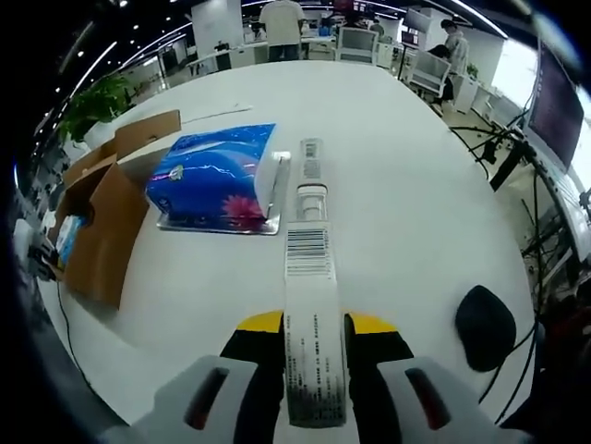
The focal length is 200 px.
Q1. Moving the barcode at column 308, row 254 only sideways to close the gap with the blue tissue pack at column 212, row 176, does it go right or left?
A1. left

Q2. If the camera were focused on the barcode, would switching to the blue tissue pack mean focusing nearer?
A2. no

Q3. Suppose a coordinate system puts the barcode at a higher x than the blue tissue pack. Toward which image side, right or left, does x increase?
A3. right

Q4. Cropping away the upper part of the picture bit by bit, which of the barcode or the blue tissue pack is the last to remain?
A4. the barcode

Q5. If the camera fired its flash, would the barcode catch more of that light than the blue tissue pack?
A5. yes

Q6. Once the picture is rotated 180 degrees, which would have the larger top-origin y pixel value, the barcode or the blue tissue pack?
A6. the blue tissue pack

